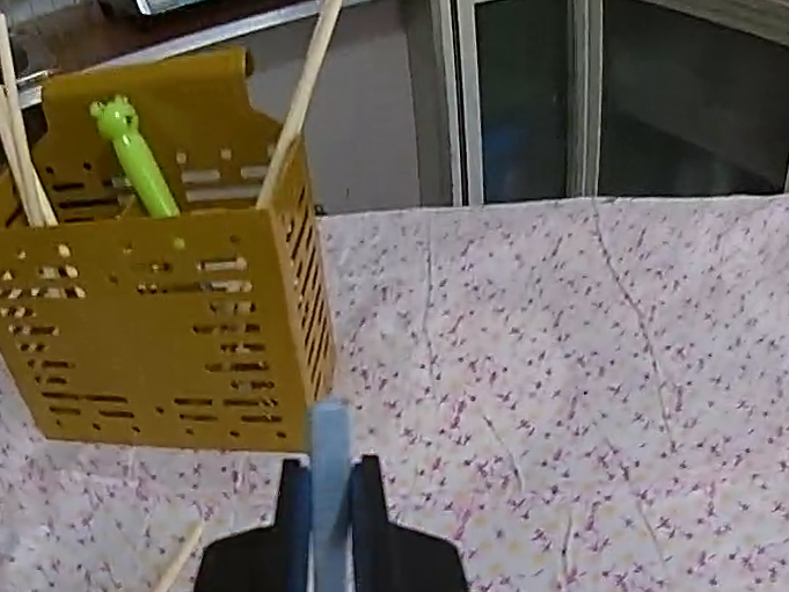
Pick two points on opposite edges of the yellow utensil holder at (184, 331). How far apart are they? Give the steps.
Actual span ~ 18.4 cm
Opposite edges: (106, 68), (166, 446)
Span in the image = sqrt((166 - 106)**2 + (446 - 68)**2) = 383 px
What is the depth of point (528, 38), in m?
1.266
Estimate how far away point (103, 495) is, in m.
0.318
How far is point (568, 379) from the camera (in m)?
0.342
